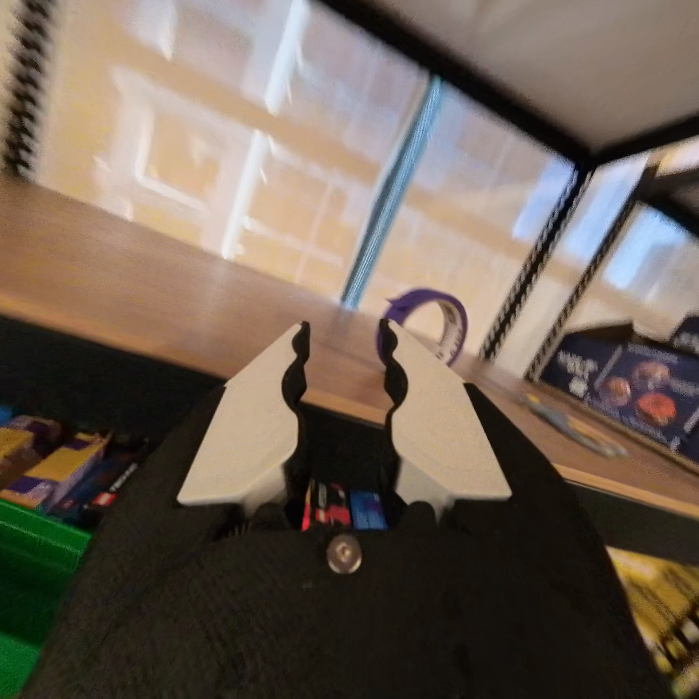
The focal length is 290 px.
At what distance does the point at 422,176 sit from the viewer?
2.370ft

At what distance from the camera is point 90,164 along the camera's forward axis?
2.048 ft

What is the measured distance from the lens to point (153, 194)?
25.85 inches

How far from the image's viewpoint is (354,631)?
42 millimetres

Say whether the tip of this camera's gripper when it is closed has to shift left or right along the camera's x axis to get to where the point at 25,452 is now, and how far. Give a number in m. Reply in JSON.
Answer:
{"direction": "left", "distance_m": 0.482}

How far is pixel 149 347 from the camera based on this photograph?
0.540ft

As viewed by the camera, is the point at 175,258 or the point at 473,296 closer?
the point at 175,258

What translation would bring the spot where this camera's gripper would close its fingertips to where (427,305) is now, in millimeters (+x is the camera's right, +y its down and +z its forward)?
(217, -108, 661)

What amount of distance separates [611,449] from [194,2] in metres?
1.021

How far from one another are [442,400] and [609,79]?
0.843m

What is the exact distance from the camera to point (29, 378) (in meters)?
0.157

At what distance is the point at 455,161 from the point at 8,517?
3.323 ft

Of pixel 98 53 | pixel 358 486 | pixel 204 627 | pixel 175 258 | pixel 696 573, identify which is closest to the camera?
pixel 204 627

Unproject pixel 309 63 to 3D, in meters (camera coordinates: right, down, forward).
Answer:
(-0.085, -0.611, 0.628)

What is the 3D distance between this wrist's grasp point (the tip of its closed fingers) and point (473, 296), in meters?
0.772

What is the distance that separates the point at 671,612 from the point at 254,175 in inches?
53.28

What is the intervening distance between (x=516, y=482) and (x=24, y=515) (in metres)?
0.540

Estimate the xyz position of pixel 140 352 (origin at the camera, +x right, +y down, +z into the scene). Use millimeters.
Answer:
(-115, 2, 162)

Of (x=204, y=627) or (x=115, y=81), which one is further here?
(x=115, y=81)

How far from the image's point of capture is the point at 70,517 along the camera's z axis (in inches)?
15.33

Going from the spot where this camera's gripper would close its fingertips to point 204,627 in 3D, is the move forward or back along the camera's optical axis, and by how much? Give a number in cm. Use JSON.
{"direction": "back", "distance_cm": 11.1}

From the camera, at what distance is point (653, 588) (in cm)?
68.3

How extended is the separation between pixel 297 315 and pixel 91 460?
40.0 centimetres

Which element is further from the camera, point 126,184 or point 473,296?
point 473,296

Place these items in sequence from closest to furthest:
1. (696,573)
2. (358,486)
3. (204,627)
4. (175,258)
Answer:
1. (204,627)
2. (358,486)
3. (175,258)
4. (696,573)

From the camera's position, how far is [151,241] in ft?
1.656

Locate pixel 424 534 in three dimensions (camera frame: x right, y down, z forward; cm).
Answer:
(1.3, 3.3, 5.3)
